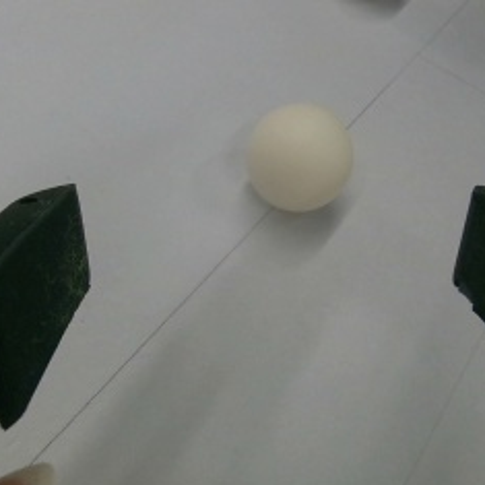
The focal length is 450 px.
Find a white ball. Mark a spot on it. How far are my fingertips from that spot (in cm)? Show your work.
Where the fingertips would meet: pixel (262, 228), depth: about 10.8 cm
White ball: pixel (302, 143), depth: about 15.2 cm
Forward = object depth - fingertip depth = 15.2 - 10.8 = 4.4 cm
Right of the fingertips: about 1.5 cm
Down from the fingertips: about -3.1 cm
Total distance = sqrt(forward^2 + right^2 + down^2) = sqrt(4.4^2 + 1.5^2 + (-3.1)^2) = 5.6 cm
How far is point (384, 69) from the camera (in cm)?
23.1
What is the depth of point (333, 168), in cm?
15.6
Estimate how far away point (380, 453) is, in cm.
14.1
